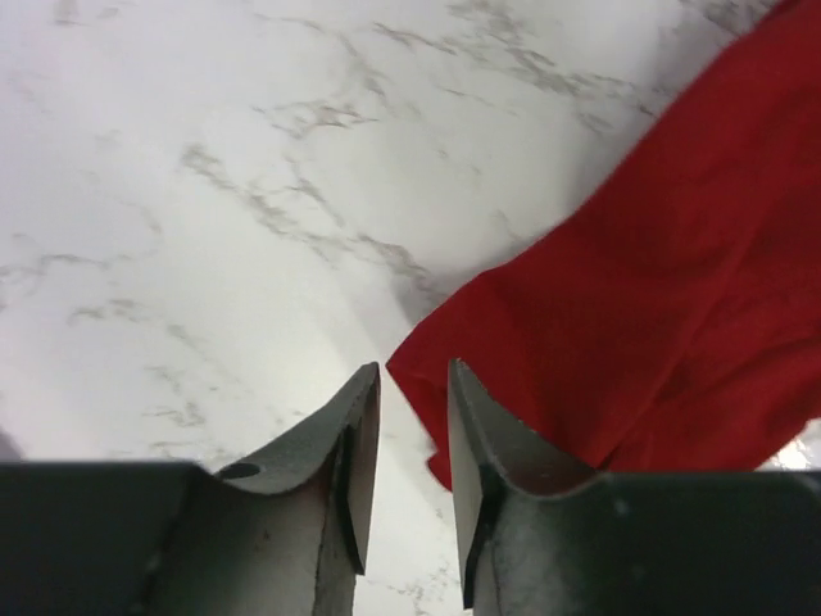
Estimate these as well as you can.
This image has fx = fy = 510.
<question>Please report the offset of the marble from the fingertips as a signed x, y, z triple in cm along the camera axes x right, y down, z forward.</question>
<answer>[-7.0, -7.2, 6.9]</answer>
